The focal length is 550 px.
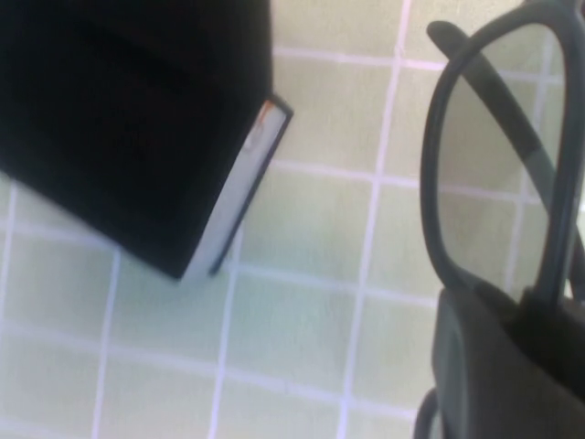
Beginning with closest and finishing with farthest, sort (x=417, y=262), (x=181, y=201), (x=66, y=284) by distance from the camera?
1. (x=181, y=201)
2. (x=417, y=262)
3. (x=66, y=284)

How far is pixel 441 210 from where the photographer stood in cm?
19.4

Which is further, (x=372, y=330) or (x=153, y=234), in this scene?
(x=372, y=330)

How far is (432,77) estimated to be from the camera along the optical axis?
0.197 meters

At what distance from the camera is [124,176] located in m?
0.182

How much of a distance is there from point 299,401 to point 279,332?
0.088 feet

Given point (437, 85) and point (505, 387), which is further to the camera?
point (437, 85)

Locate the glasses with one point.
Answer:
[484, 155]

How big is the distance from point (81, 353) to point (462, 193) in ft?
0.527

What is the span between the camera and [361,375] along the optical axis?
205mm

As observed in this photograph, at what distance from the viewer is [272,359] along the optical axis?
0.212 metres

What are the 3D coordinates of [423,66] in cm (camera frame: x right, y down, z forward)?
(4.7, -5.8, 19.7)

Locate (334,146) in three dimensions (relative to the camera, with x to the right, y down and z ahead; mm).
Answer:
(16, -31, 205)

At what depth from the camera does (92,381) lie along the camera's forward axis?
0.226m

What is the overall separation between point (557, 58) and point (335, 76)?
0.245 ft

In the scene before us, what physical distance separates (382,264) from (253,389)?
6.9cm

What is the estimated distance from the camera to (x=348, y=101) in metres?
0.203

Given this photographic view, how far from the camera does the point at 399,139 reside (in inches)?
7.88
